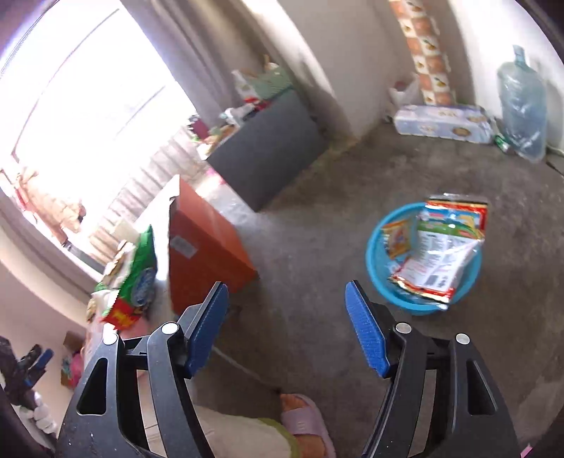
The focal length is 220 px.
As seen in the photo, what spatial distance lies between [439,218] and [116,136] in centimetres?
254.6

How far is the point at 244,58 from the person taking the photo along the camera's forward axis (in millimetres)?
926

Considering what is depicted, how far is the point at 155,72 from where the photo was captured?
4.614 ft

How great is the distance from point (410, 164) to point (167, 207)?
3.060ft

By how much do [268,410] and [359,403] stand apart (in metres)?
0.283

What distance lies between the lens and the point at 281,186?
1.156 metres

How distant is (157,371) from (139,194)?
99.29 inches

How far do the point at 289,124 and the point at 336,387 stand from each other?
1099 mm

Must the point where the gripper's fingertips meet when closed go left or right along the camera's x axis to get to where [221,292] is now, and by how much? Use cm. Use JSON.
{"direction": "left", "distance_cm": 3.6}

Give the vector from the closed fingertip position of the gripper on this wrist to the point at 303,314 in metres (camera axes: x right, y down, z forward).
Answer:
(0.049, 0.236, 0.547)

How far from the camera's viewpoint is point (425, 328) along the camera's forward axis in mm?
453

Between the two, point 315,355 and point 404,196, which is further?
point 404,196

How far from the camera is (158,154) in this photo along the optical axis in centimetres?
185.7

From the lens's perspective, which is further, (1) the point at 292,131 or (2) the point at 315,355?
(1) the point at 292,131

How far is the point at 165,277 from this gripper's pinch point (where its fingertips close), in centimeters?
27.8

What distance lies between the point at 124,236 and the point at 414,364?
735 mm

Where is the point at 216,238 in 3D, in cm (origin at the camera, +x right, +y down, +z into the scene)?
(-25.3, 2.5, 74.0)

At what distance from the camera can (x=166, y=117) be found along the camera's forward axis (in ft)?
5.588

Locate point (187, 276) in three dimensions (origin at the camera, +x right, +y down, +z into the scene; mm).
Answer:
(-372, 165, 726)

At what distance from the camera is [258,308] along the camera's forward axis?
781mm

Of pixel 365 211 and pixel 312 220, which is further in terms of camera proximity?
pixel 312 220

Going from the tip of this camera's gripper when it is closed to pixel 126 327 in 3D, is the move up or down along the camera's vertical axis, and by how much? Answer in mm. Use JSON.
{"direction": "down", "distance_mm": 99}

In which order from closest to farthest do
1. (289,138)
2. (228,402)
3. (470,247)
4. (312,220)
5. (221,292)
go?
(221,292), (470,247), (228,402), (312,220), (289,138)

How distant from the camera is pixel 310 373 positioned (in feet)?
1.777

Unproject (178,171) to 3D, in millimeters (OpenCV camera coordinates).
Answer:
(-1176, -642, 2057)

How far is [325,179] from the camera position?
102.5 centimetres

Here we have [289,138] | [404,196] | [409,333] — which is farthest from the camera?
[289,138]
